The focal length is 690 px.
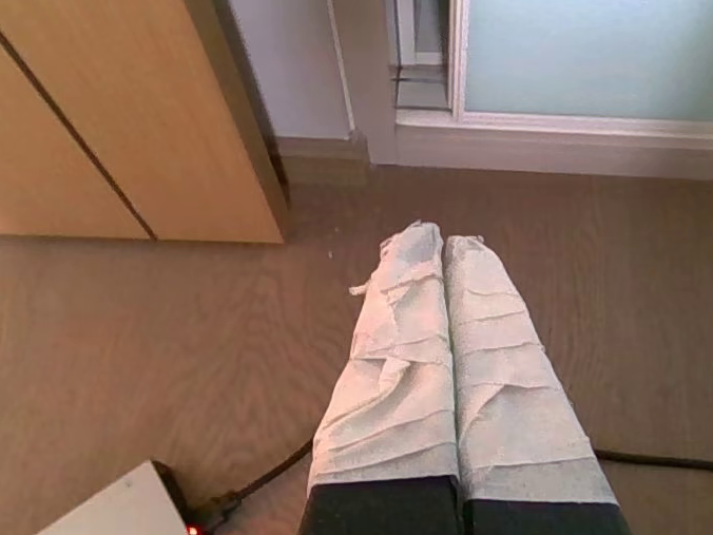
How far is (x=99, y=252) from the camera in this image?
846mm

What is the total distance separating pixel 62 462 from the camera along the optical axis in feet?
2.413

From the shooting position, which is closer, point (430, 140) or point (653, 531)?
point (653, 531)

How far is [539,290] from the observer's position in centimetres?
77.7

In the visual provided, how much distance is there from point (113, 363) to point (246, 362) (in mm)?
154

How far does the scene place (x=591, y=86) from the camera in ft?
2.407

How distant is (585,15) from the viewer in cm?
64.8

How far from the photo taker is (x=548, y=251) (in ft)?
2.623

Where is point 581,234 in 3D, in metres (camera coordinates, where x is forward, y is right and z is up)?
(0.806, 0.268, 0.039)

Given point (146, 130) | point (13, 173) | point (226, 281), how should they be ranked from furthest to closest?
point (226, 281) > point (13, 173) > point (146, 130)

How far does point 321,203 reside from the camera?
856 millimetres

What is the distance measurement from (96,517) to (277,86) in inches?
18.53

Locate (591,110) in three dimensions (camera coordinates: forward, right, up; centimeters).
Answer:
(77.4, 26.8, 17.9)

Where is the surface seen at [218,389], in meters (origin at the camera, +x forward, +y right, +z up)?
(0.756, -0.151, -0.135)

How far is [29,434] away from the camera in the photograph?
0.752 meters

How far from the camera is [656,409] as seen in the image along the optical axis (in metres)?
0.705

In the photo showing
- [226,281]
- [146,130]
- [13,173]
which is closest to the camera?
[146,130]

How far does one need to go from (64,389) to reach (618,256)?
0.651m

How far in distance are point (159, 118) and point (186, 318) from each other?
0.898 ft

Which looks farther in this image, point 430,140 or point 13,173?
point 430,140

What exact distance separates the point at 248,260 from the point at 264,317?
0.078 metres

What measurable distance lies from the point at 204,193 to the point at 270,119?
131mm

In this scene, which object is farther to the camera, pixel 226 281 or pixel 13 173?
pixel 226 281
